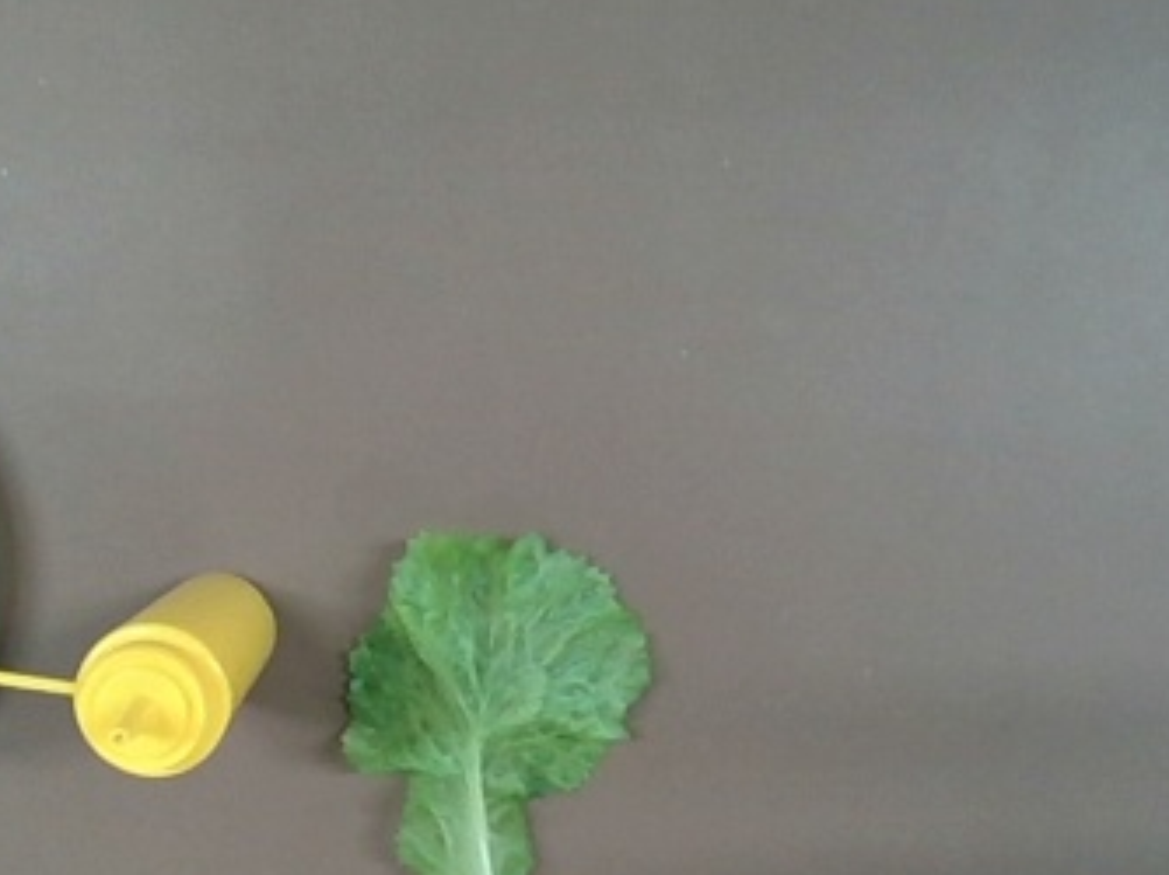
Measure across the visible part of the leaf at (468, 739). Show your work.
Real size: about 13.9 cm
Endpoints: (409, 866), (555, 552)
Size in the image = sqrt((555 - 409)^2 + (866 - 552)^2) = 346 px
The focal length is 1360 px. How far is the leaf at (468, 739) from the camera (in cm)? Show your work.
Distance from the camera = focal length * real size / size in the image = 1360 * 13.9 / 346 = 54.6 cm
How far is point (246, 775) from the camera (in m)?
0.559
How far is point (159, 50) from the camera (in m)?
0.513
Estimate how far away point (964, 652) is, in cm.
54.3
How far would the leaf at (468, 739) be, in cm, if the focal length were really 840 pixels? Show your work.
Distance from the camera = focal length * real size / size in the image = 840 * 13.9 / 346 = 33.7 cm
